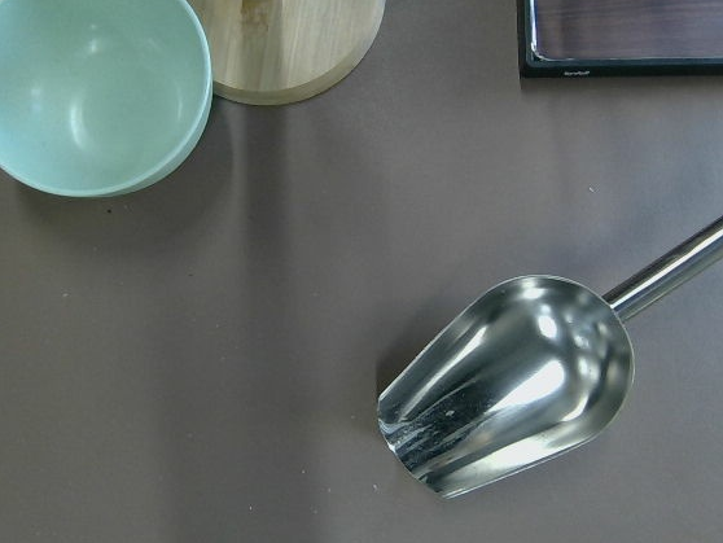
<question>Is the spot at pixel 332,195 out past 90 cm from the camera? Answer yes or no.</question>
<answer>no</answer>
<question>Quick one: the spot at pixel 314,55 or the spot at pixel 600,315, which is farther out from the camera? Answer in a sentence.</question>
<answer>The spot at pixel 314,55 lies farther out.</answer>
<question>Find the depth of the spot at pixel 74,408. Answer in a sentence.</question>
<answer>It's 36.5 cm away.</answer>
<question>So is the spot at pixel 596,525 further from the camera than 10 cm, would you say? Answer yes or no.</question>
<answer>yes</answer>
